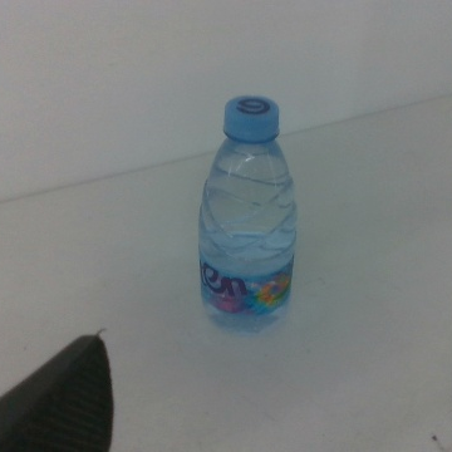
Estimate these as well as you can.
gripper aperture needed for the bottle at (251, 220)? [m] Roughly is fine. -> 0.06 m
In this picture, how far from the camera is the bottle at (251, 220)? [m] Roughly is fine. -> 0.33 m
